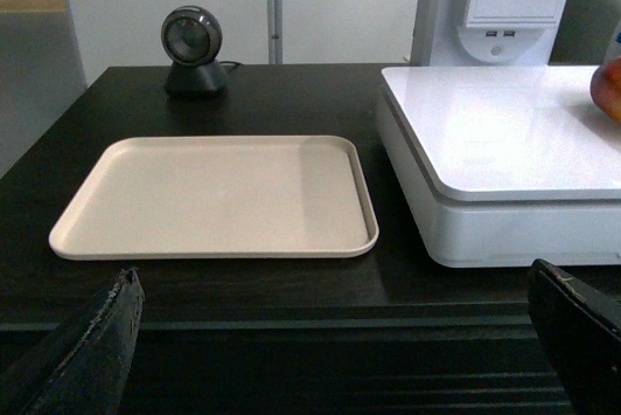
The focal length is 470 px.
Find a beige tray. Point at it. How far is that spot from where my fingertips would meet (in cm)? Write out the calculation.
Where the fingertips would meet: pixel (330, 275), depth ≈ 10.0 cm
Beige tray: pixel (160, 198), depth ≈ 49.7 cm
Ahead = object depth − fingertip depth = 49.7 − 10.0 = 39.7 cm
Right of the fingertips ≈ -14.5 cm
Down from the fingertips ≈ 0.8 cm
Distance = √(ahead² + right² + down²) = √(39.7² + (-14.5)² + 0.8²) = 42.3 cm
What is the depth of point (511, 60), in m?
0.66
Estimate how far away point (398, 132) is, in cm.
48.5
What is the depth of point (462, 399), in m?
0.41
